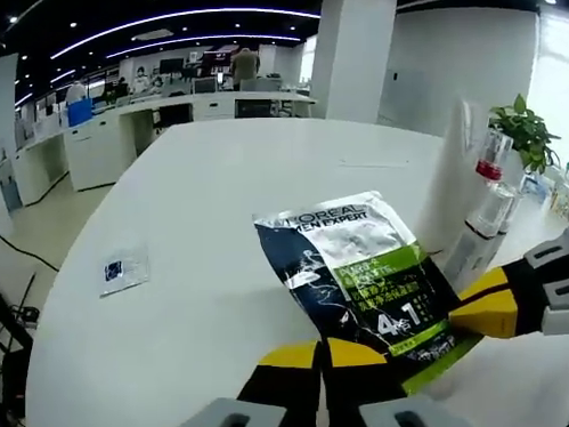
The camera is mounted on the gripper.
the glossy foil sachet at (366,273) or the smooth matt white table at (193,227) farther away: the smooth matt white table
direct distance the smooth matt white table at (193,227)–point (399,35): 374.0 cm
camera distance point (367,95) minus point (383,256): 219.7 cm
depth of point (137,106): 188.9 cm
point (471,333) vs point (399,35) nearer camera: point (471,333)
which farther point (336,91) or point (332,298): point (336,91)
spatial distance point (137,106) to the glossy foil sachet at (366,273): 257.0 cm
